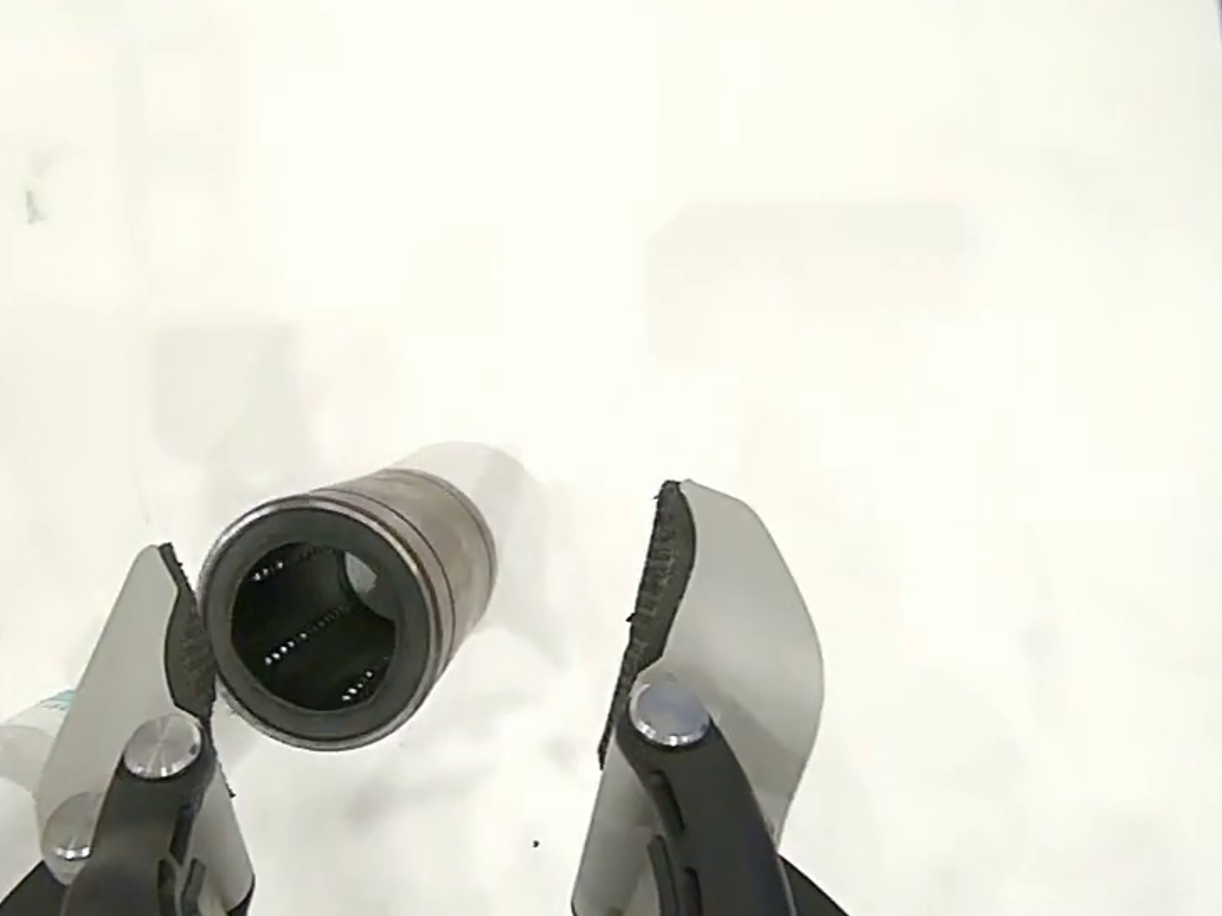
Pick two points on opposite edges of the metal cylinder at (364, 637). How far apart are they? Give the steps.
Actual size ~ 4.8 cm
Endpoints: (322, 488), (391, 730)
Size in pixels = sqrt((391 - 322)**2 + (730 - 488)**2) = 252 px
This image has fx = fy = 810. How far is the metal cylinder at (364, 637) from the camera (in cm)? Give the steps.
Depth = focal length * actual size / size in pixels = 810 * 4.8 / 252 = 15.4 cm
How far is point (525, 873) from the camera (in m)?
0.23
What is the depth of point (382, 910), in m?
0.24
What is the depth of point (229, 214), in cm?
21.8
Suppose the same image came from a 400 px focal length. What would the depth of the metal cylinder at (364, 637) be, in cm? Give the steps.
Depth = focal length * actual size / size in pixels = 400 * 4.8 / 252 = 7.6 cm
